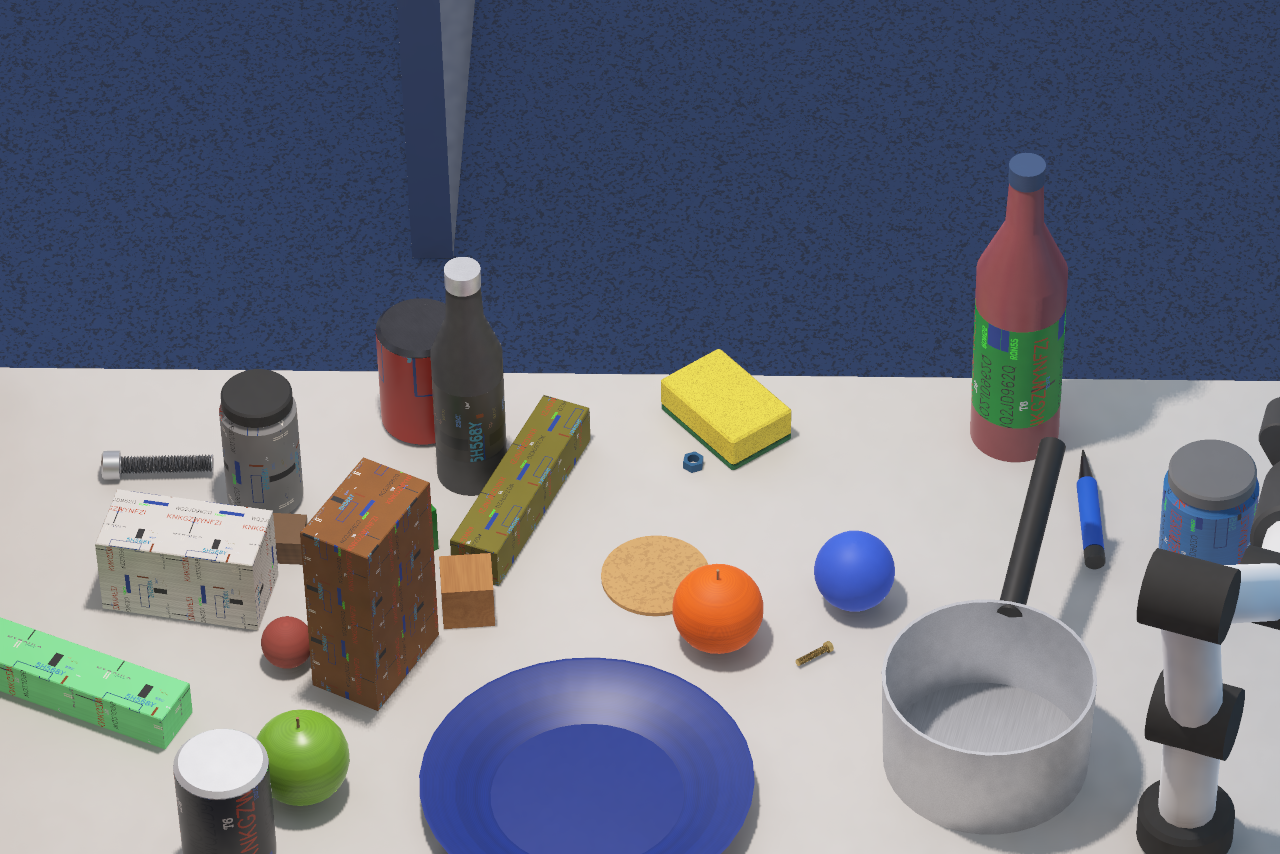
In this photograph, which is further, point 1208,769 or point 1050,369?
point 1050,369

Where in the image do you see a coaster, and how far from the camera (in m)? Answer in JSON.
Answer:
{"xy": [648, 573], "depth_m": 4.309}

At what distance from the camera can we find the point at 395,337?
436.7 centimetres

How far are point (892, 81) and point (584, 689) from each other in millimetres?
2019

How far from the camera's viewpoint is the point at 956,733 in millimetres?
4173

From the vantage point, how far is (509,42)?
6.154 metres

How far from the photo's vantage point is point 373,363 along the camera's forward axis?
575.3 cm

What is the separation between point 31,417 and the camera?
4462 millimetres

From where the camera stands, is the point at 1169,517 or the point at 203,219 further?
the point at 203,219

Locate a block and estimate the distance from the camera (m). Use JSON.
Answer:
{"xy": [289, 537], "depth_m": 4.317}

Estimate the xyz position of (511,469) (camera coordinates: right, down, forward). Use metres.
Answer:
(-0.108, 0.036, 4.351)

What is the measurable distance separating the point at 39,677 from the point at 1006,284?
854mm

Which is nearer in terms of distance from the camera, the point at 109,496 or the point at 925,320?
the point at 109,496

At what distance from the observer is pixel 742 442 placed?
14.390 ft

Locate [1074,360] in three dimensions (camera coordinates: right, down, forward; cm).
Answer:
(48.1, -7.4, 574.0)

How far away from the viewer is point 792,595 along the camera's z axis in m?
4.294

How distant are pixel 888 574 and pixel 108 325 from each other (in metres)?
1.766

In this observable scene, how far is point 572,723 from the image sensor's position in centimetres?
418.7

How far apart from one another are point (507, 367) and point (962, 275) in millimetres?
531
